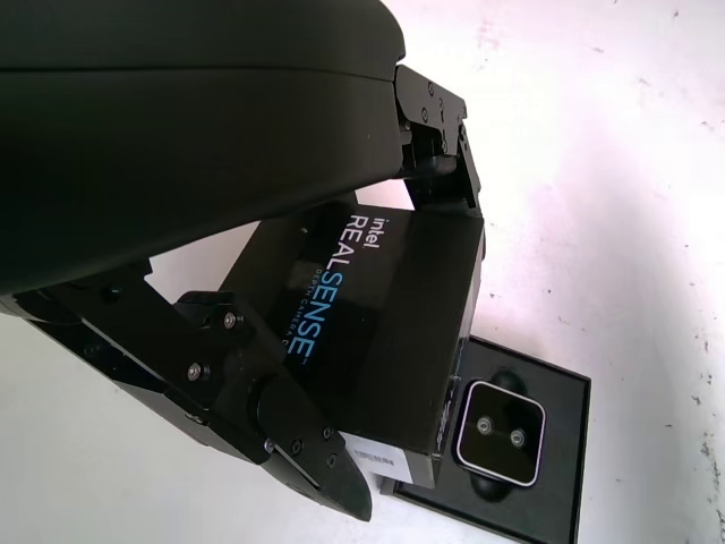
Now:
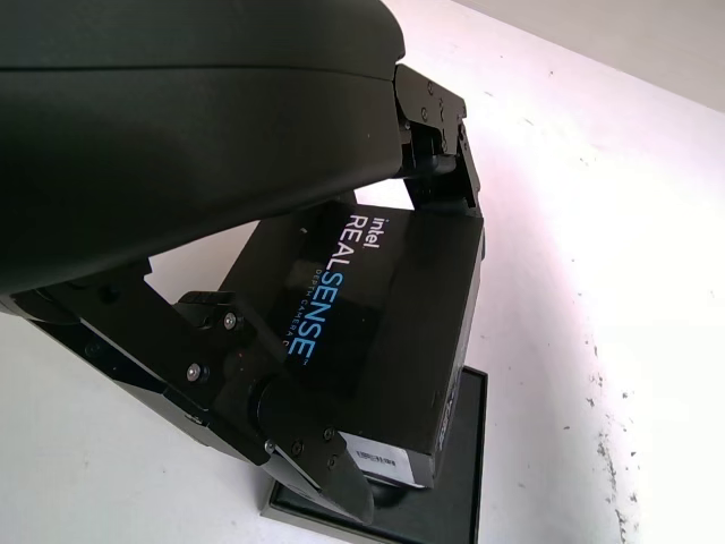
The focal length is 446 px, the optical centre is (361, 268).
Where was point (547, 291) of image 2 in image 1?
[655, 281]
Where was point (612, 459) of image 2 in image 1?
[716, 459]
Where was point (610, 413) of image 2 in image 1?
[717, 412]
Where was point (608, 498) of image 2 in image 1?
[710, 498]
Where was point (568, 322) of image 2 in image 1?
[676, 314]
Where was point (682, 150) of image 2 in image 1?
out of view
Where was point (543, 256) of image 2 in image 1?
[652, 242]
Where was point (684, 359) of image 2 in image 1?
out of view
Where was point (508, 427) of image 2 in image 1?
[606, 423]
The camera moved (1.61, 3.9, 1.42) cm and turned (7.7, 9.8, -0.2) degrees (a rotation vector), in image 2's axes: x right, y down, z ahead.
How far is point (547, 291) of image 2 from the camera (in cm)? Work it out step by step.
Same point in image 1: (655, 281)
Lens distortion: small
With the camera's turn undone = (655, 281) rotated by (-7.7, -9.8, 0.2) degrees = (558, 339)
Shift in y = 339 - 291 = 48 px
Pixels from centre = 339 - 268 = 71 px
Depth = (focal length * move down - pixels from centre * move ahead) / shift = (446 * 3.9 - 71 * 1.42) / 48 = (1739.4 - 100.82) / 48 = 1638.58 / 48 = 34.1 cm
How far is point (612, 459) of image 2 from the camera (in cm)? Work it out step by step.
Same point in image 1: (716, 459)
Lens distortion: small
With the camera's turn undone = (716, 459) rotated by (-7.7, -9.8, 0.2) degrees = (622, 509)
Shift in y = 509 - 459 = 50 px
Pixels from centre = 509 - 268 = 241 px
Depth = (focal length * move down - pixels from centre * move ahead) / shift = (446 * 3.9 - 241 * 1.42) / 50 = (1739.4 - 342.22) / 50 = 1397.18 / 50 = 27.9 cm
